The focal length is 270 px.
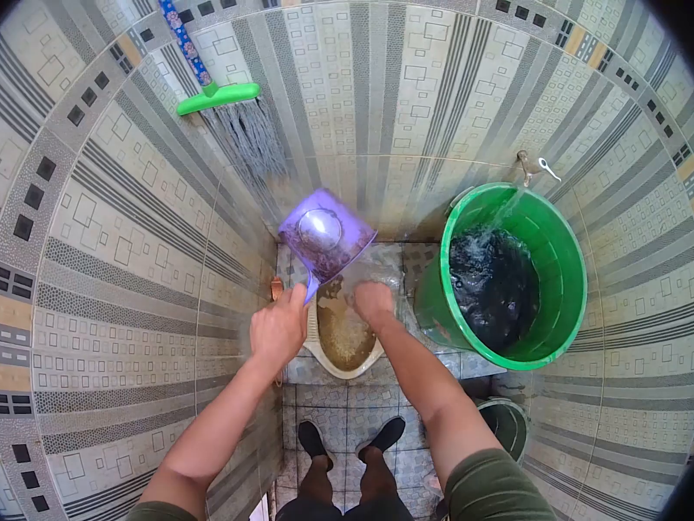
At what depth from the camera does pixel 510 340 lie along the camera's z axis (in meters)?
0.71

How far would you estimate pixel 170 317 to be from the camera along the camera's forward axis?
1.410 ft

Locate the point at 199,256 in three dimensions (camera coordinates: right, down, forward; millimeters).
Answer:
(-339, -11, 549)

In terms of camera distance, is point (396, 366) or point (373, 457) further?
point (373, 457)

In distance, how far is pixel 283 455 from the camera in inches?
42.11

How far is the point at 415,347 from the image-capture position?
397 mm

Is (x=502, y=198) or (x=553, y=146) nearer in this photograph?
(x=553, y=146)

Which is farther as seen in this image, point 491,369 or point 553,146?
point 491,369

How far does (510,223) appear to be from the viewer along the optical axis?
80.6cm

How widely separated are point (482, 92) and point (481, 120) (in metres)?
0.08

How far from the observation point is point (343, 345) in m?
1.10

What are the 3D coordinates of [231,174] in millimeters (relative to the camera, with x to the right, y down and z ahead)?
(-332, -251, 694)

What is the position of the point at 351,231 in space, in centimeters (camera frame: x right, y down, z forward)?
(0.6, -4.4, 40.4)

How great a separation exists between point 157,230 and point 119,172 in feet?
0.46

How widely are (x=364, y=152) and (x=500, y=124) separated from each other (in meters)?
0.35

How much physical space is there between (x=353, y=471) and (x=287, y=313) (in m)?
1.18

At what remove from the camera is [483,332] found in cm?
74.5

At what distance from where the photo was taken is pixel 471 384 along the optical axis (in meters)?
1.31

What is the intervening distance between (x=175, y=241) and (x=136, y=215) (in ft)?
0.42

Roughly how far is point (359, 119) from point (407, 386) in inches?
20.74

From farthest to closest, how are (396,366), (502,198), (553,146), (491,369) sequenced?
(491,369) → (502,198) → (553,146) → (396,366)

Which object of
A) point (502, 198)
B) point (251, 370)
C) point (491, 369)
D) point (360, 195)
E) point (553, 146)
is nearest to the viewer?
point (251, 370)

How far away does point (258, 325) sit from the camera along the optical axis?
0.38 meters
